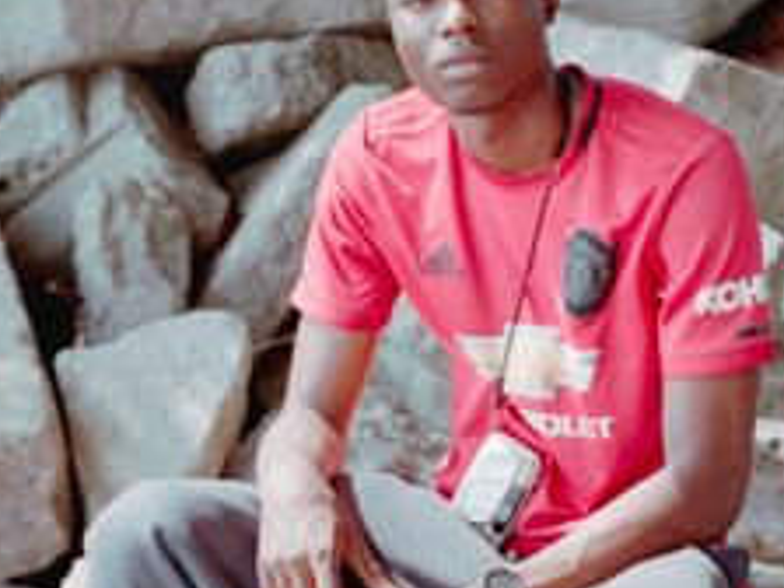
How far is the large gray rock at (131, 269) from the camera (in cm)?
479.3
